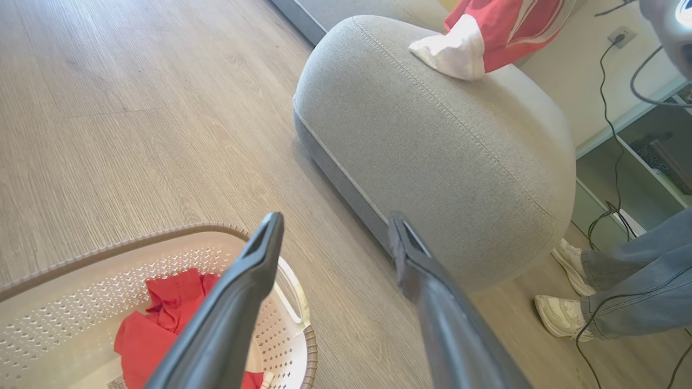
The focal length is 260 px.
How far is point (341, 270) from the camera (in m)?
0.56
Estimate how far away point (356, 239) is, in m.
0.63
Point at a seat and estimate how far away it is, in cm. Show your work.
Position in the image: (432, 134)
Edges: (311, 53), (559, 240)
Size in pixels = √((559 - 311)² + (240 - 53)²) = 311 px
Real size ≈ 57.1 cm
Distance from the camera = focal length · real size / size in pixels = 260 · 57.1 / 311 = 47.7 cm
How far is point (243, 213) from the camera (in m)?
0.53
